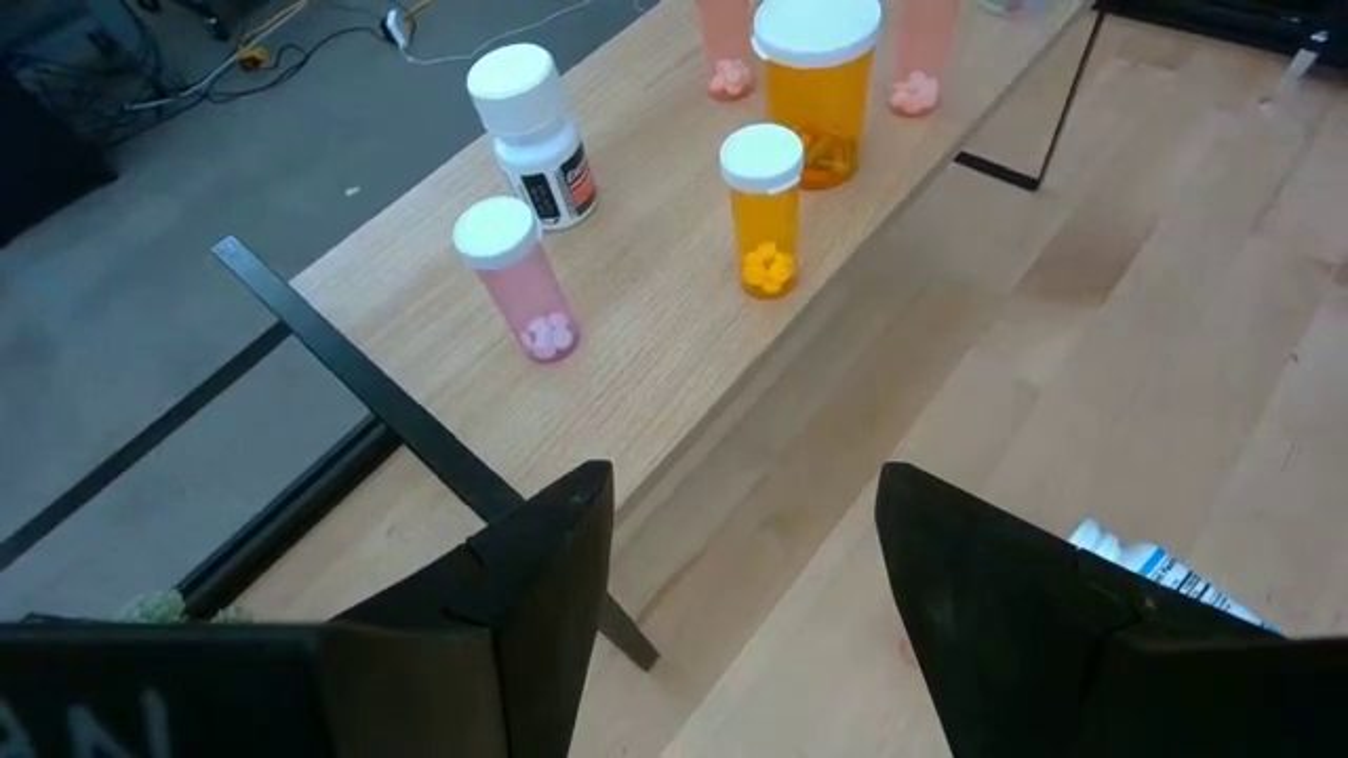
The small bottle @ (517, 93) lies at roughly 24.4 cm from the camera.
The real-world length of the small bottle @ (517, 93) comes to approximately 7.2 cm.
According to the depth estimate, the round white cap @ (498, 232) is 22.1 cm from the camera.
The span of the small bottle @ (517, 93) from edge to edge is 3.3 cm.
